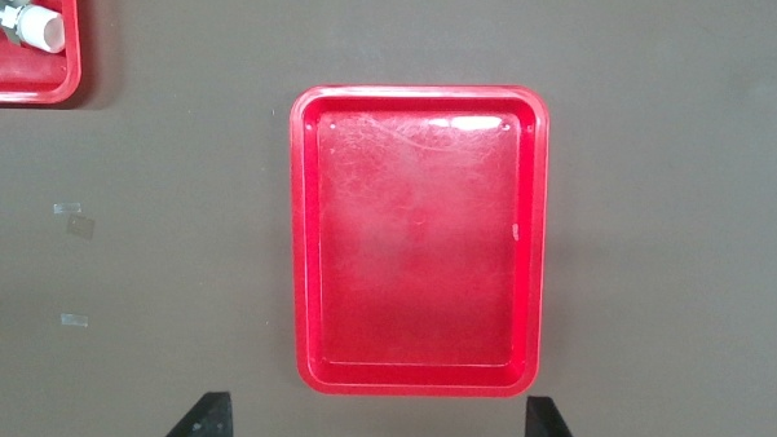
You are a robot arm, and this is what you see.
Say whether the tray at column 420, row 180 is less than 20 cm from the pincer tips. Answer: no
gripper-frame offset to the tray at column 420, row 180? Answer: 1.9 cm right, 6.3 cm up, 39.5 cm forward
